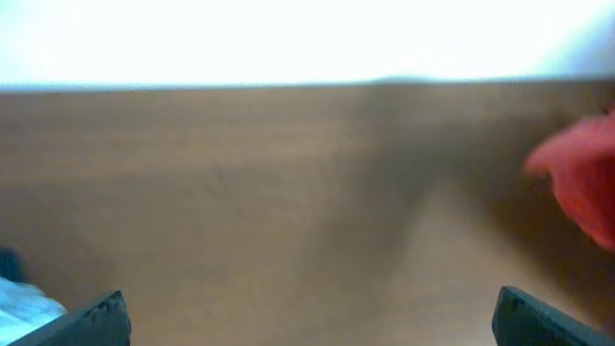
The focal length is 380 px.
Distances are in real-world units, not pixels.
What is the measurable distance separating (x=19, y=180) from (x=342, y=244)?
15.11 inches

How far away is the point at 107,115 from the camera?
1.647ft

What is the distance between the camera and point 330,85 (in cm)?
62.8

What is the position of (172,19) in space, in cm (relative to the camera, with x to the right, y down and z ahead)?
(-16.6, -18.9, 46.7)

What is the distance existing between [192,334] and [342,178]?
27.4 cm

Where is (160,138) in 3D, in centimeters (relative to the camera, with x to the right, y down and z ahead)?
(-19.3, -4.5, 50.0)

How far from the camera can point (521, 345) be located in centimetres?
8.3

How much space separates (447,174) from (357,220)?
18.0 cm

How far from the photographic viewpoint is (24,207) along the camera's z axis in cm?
41.5

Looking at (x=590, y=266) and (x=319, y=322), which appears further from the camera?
(x=590, y=266)

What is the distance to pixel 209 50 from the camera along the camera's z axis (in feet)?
1.709

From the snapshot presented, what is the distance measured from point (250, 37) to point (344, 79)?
187 millimetres

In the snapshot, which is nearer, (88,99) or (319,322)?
(319,322)

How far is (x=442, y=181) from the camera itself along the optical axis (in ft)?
1.872

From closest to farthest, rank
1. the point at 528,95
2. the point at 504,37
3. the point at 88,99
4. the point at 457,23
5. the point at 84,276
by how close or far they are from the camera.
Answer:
the point at 84,276
the point at 88,99
the point at 457,23
the point at 504,37
the point at 528,95

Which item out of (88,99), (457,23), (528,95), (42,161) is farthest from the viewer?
(528,95)

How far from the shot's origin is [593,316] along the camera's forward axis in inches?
19.78

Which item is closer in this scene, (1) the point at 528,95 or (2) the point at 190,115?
(2) the point at 190,115

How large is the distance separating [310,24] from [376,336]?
411 mm

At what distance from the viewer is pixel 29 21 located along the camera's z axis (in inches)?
16.81

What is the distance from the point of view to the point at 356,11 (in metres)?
0.525

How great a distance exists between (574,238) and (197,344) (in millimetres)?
563

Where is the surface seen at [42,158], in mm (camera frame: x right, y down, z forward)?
(-315, -17, 450)
